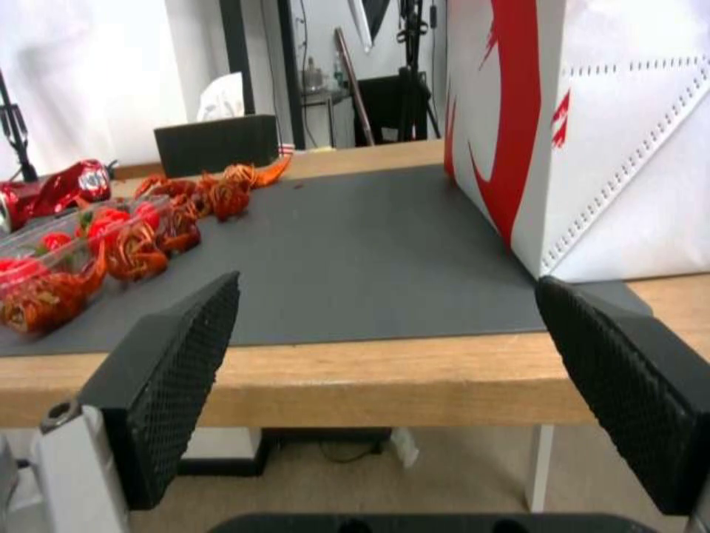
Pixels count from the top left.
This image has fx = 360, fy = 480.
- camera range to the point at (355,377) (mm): 172
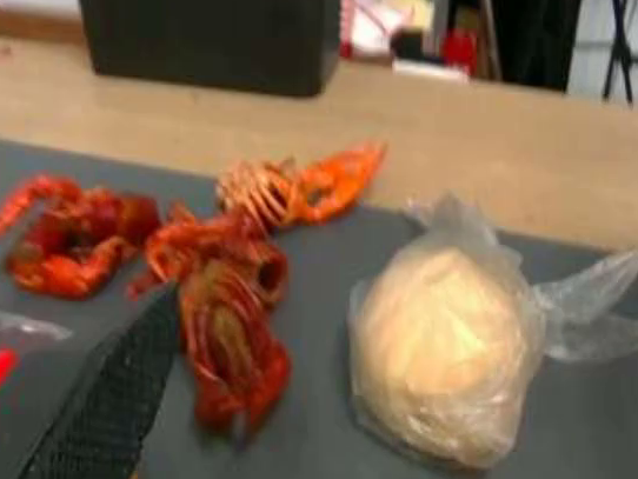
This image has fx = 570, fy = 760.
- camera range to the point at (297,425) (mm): 246
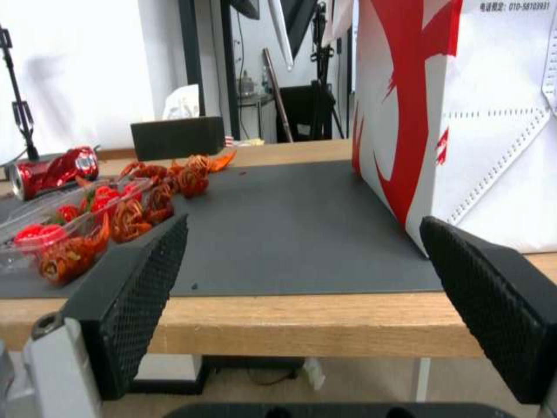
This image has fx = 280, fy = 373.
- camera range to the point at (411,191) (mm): 268
